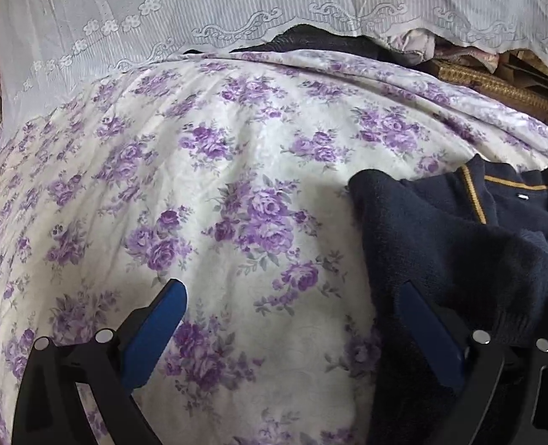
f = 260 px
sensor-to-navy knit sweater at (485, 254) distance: 12.2 cm.
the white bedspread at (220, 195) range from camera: 18.7 cm.
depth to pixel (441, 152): 20.0 cm.
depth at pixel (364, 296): 14.1 cm.
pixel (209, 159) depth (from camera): 20.5 cm.
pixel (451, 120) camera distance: 20.9 cm.
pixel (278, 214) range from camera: 17.5 cm.
